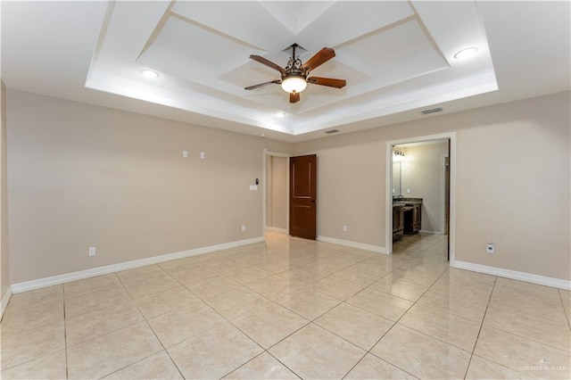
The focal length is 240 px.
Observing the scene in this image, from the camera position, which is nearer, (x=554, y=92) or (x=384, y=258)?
(x=554, y=92)

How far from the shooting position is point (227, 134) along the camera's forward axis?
5.17m

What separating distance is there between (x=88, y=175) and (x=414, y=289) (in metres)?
4.85

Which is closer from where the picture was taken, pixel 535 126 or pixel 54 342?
pixel 54 342

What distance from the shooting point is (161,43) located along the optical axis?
2709mm

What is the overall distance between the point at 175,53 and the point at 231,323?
10.4 feet

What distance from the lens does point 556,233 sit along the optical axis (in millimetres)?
3168

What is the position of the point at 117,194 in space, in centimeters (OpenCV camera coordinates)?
(-268, 8, 378)

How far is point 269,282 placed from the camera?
3320 mm

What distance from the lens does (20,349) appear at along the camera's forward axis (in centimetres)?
194

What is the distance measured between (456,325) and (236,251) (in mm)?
3689

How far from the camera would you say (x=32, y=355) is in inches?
74.0

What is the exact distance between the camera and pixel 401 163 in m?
7.46

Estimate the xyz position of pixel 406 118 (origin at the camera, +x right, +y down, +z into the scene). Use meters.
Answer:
(2.16, -1.29, 4.25)

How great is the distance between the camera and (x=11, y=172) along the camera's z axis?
9.80 ft

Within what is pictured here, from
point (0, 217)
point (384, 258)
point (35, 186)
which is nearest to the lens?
point (0, 217)

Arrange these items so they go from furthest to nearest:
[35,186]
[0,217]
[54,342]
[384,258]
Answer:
[384,258] > [35,186] > [0,217] > [54,342]

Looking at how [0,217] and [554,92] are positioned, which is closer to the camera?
[0,217]

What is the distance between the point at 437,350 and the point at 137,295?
3.19m

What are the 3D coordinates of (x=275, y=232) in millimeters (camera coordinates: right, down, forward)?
(-304, 1255, 7043)

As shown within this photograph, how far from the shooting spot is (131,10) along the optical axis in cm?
195

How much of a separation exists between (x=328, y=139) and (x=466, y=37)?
3.51 meters

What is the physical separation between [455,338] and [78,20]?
157 inches
